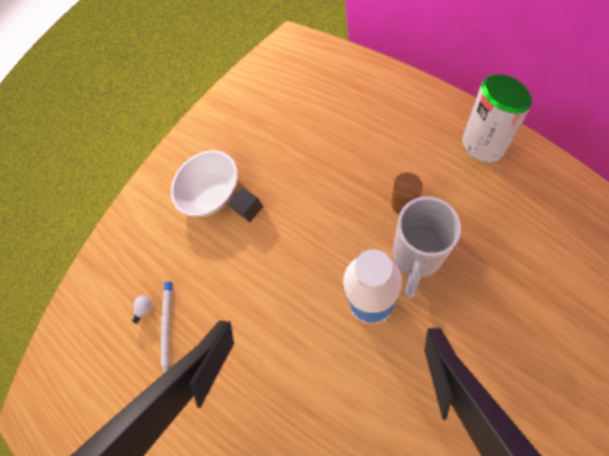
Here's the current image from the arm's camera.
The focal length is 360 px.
finger-to-mug gap: 337 mm
the cube @ column 246, row 204 left/right of gripper: left
the cylinder @ column 405, row 190 offset above or below gripper aim (wrist camera): up: 10 mm
fingertips → the marker: 376 mm
the bulb forward separation from the fingertips along the approach axis: 252 mm
end effector to the bottle axial: 144 mm
the bottle side relative to gripper (left/right): right
the spot at column 118, row 377 distance from fingertips: 447 mm
